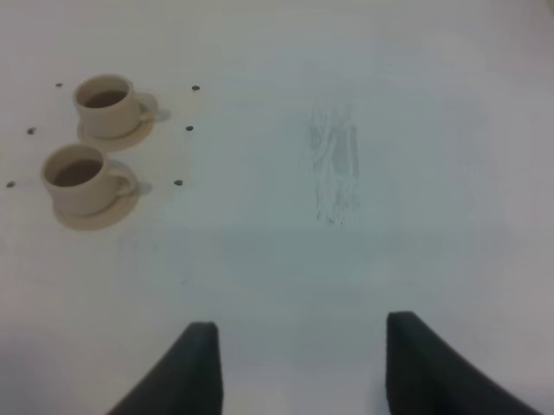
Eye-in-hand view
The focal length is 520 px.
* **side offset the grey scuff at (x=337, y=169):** Right by 5.4 centimetres
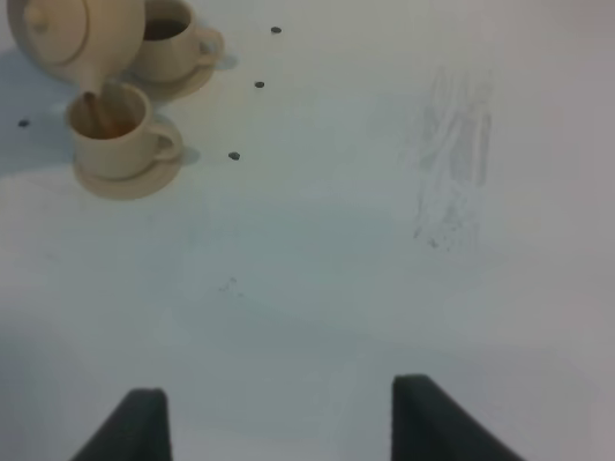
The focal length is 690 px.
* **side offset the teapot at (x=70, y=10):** Left by 10.1 centimetres
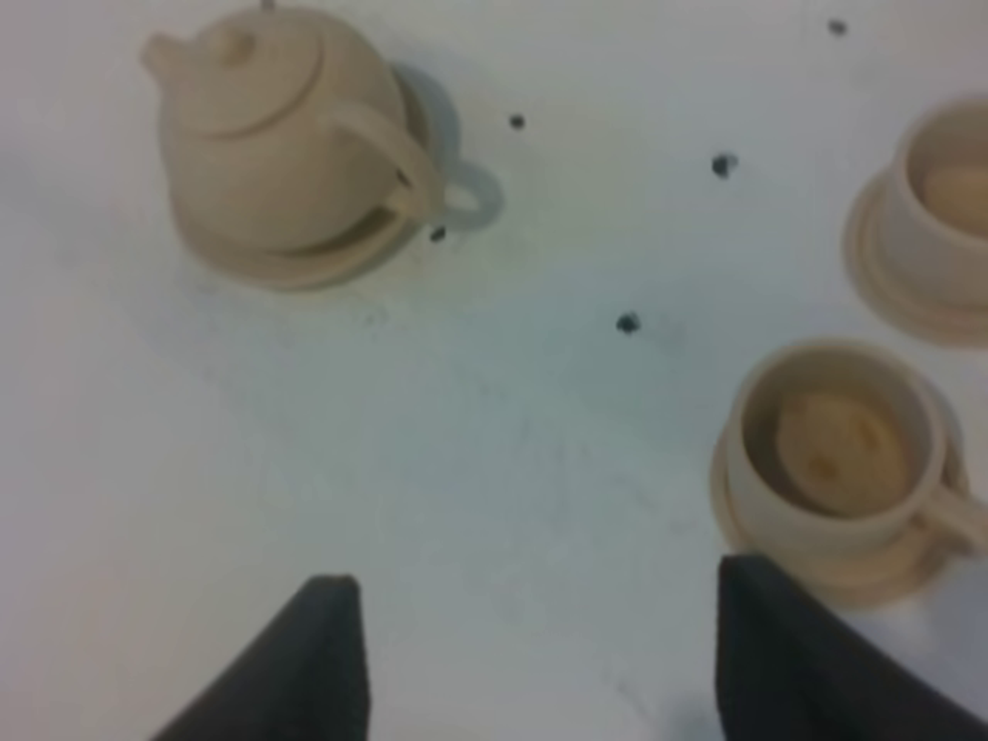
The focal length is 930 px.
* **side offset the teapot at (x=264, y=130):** Left by 7.8 centimetres
